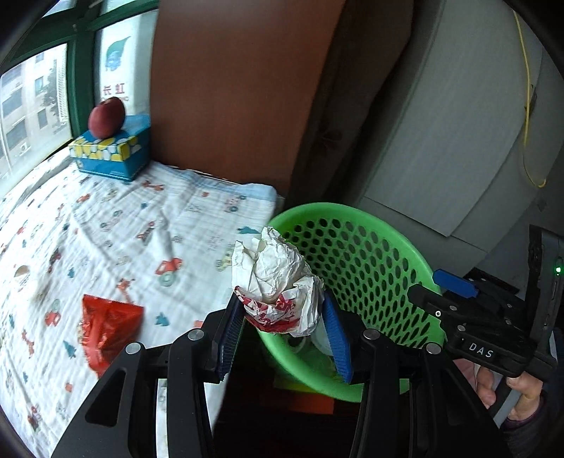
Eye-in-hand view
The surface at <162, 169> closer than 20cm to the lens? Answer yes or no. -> No.
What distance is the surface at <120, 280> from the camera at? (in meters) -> Approximately 0.223m.
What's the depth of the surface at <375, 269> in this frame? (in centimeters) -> Approximately 35.2cm.
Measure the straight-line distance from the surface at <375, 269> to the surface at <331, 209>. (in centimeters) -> Approximately 13.8cm.
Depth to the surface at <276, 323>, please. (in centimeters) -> Approximately 10.2cm.
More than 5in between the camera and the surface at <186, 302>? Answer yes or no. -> Yes.
